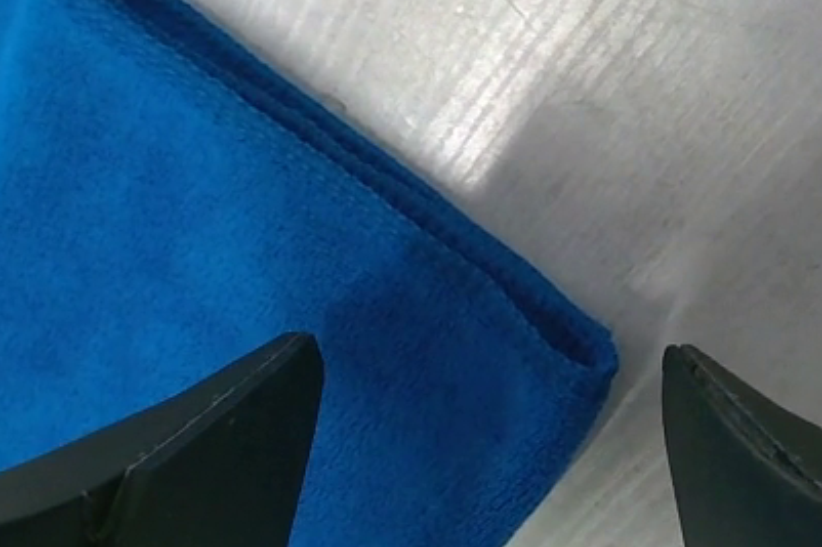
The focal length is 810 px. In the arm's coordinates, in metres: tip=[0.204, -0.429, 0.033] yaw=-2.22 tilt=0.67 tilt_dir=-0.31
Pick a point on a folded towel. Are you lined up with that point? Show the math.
Folded towel: at (173, 279)
Going straight down, the gripper lands at: (499, 346)
Gap right in the picture ~ -0.069 m
Gap up in the picture ~ 0.009 m
Picture right, in the arm's axes = (cos(yaw), sin(yaw)) = (cos(-2.22), sin(-2.22)) = (-0.605, -0.797)
Picture up, in the arm's axes = (-sin(yaw), cos(yaw)) = (0.797, -0.605)
Move = gap right * picture right + gap up * picture up = -0.069 * (-0.605, -0.797) + 0.009 * (0.797, -0.605) = (0.049, 0.050) m
New position = tip + move = (0.204, -0.429) + (0.049, 0.050) = (0.253, -0.379) m
Length of the move = sqrt(0.049**2 + 0.050**2) = 0.070 m
Lined up (within 0.02 m)? 0.070 >= 0.02, so no
